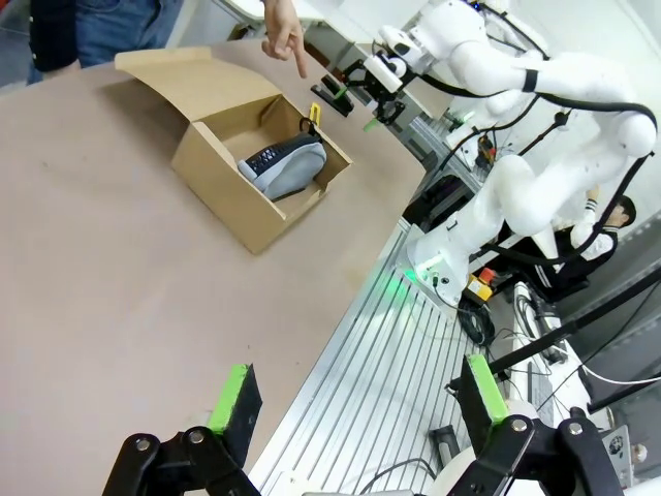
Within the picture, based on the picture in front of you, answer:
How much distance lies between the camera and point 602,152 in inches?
23.91

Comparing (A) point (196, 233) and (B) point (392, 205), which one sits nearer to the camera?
(A) point (196, 233)

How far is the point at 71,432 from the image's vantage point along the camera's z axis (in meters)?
0.26

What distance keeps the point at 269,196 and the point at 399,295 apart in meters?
0.49

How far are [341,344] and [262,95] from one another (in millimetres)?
482

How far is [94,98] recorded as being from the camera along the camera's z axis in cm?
46.6

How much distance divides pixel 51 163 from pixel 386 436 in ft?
2.36

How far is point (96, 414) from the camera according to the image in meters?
0.28

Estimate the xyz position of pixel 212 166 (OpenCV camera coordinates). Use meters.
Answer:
(-0.156, -0.114, 0.466)

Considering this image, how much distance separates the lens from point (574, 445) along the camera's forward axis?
0.248ft

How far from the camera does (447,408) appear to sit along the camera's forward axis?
806 mm

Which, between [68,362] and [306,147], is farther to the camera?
[306,147]

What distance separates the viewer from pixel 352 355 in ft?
2.36

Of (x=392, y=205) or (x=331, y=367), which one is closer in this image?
(x=331, y=367)

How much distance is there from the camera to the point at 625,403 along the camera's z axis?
123.8cm

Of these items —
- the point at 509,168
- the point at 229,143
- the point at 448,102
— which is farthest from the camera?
the point at 448,102

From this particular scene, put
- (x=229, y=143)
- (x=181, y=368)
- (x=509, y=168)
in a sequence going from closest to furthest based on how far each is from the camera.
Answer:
(x=181, y=368) < (x=229, y=143) < (x=509, y=168)

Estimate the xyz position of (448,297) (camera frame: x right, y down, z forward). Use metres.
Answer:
(0.321, 0.119, 0.987)

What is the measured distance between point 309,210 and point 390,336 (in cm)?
35.3

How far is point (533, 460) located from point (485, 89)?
674 mm

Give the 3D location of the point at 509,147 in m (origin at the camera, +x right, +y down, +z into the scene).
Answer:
(1.455, -0.868, 2.738)

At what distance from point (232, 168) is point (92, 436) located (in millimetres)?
348

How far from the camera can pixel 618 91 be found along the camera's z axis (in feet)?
1.61
